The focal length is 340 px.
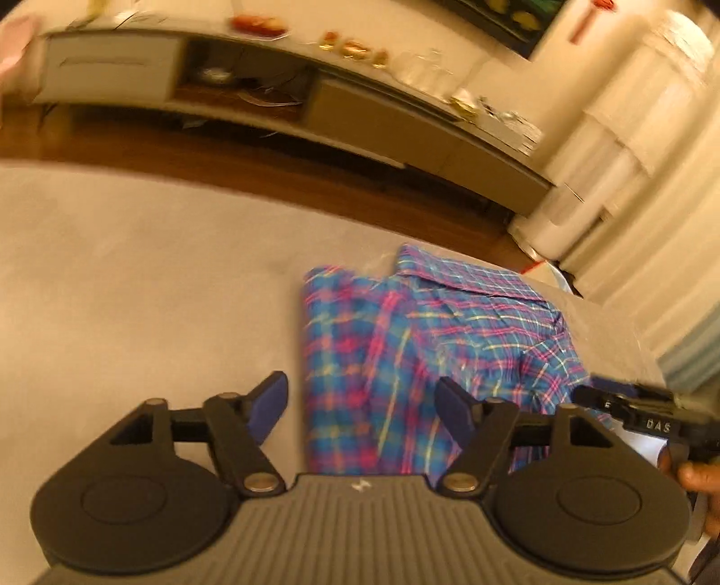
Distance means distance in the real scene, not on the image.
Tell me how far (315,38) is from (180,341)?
1.472m

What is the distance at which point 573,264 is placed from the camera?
1731 millimetres

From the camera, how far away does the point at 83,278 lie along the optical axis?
14.3cm

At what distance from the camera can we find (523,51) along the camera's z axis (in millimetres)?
1072

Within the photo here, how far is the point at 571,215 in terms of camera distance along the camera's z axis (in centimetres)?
148.5

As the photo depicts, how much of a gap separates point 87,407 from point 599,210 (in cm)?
202.5

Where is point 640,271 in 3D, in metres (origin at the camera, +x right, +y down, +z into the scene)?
(1.473, -0.193, 1.341)

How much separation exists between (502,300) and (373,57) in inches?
54.43

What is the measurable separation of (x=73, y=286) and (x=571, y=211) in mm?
1893

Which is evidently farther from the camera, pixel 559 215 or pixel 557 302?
pixel 559 215

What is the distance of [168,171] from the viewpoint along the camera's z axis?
37.75 inches

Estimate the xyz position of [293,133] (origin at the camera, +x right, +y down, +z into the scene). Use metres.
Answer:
(-0.250, -0.631, 1.094)

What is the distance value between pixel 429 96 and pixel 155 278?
1.395 m

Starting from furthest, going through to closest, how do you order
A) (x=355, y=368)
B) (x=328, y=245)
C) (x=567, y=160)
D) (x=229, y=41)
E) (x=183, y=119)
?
(x=567, y=160), (x=183, y=119), (x=229, y=41), (x=328, y=245), (x=355, y=368)

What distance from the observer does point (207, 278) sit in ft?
0.603

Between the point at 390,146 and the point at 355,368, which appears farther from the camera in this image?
the point at 390,146

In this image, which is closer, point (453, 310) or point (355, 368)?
point (355, 368)

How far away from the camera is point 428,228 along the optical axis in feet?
4.562

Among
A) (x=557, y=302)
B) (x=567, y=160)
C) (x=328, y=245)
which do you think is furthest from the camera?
(x=567, y=160)

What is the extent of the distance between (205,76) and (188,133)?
259 millimetres

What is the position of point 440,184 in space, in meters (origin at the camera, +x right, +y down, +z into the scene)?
(0.424, -0.673, 1.727)

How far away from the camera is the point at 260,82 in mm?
1079

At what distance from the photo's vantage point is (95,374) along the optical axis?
0.399 ft
